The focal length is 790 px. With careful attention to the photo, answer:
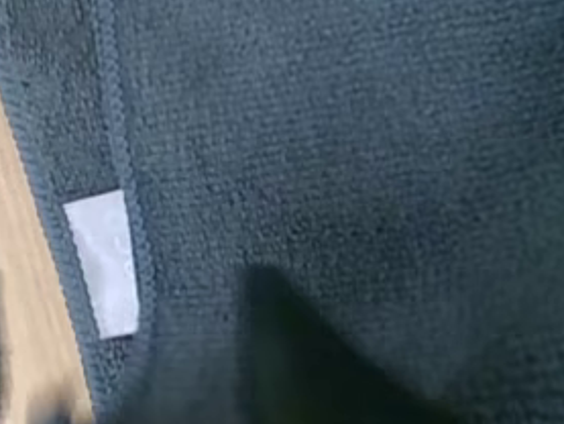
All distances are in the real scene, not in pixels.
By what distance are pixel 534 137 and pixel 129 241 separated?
0.087 meters

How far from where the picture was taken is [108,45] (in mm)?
168

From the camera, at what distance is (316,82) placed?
6.43 inches

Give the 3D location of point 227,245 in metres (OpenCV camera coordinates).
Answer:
(-0.012, 0.007, 0.171)

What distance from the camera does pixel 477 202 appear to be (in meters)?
0.158

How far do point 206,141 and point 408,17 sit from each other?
0.049 meters

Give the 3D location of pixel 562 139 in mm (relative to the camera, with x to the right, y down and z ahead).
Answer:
(52, -14, 151)

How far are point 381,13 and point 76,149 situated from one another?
7.3 centimetres

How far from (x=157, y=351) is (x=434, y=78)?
83 mm

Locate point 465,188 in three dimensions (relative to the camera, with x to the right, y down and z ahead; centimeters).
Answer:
(3.5, -0.5, 15.8)

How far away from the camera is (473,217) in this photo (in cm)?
15.8

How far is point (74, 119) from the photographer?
172mm

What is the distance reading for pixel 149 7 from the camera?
16.5cm

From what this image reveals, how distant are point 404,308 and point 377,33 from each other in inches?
2.15

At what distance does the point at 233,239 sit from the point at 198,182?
1.4cm

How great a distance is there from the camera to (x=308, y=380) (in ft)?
0.264

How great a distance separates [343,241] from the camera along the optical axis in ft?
0.544

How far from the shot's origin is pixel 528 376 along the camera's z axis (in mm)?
115
